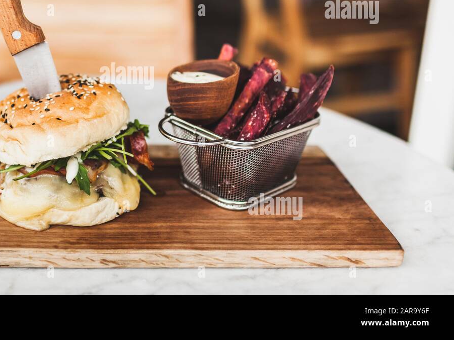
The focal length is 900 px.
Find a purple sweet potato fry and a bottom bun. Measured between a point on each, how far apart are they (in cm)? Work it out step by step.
Purple sweet potato fry: pixel (246, 96), depth ≈ 65.4 cm
Bottom bun: pixel (64, 199), depth ≈ 62.7 cm
Offset across the image ≈ 15.0 cm
Depth offset = 65.4 - 62.7 = 2.7 cm
Total distance = √(offset across the image² + depth offset²) = √(15.0² + 2.7²) = 15.2 cm
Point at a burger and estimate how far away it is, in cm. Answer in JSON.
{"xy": [67, 155], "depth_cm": 61.8}
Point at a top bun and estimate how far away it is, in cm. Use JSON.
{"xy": [55, 121], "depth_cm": 62.0}
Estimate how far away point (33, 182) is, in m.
0.631
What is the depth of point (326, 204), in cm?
66.6
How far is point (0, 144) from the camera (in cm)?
62.6
